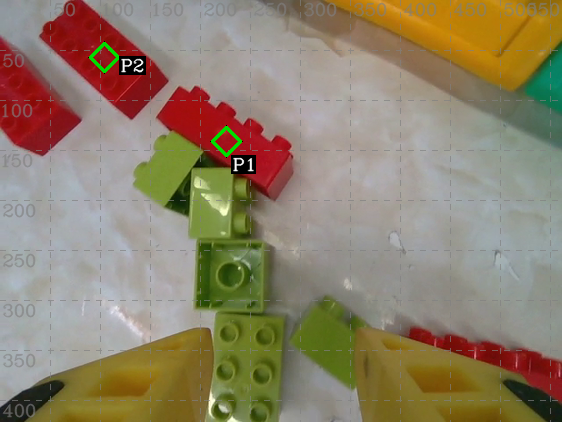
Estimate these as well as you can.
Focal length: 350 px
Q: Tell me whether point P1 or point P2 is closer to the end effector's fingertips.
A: Measured against point P1 and point P2, the gripper tips sit closer to point P1.
